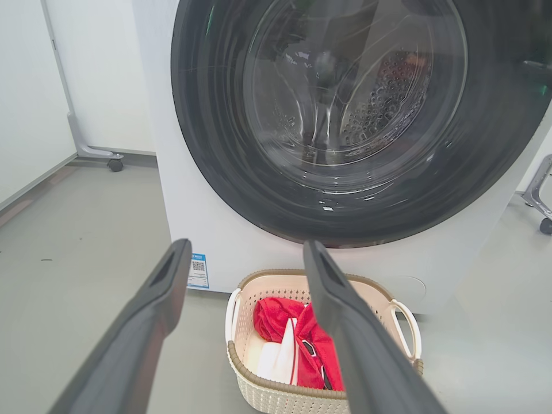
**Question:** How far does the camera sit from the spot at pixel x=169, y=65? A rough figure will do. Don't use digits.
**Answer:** Fifteen inches.

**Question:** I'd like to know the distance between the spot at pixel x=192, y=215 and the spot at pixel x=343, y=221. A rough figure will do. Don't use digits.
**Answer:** Ten inches.

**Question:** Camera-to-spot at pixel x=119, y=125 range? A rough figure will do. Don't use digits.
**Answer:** Forty-two inches.

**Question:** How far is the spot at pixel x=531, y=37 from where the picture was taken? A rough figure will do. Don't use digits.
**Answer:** Thirteen inches.

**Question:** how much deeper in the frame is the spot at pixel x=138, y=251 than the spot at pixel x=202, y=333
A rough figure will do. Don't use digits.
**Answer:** Seven inches.

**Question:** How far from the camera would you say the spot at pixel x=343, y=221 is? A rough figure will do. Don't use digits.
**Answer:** Eighteen inches.

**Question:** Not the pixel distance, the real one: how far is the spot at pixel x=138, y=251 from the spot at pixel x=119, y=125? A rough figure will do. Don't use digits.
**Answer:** Twenty-four inches.

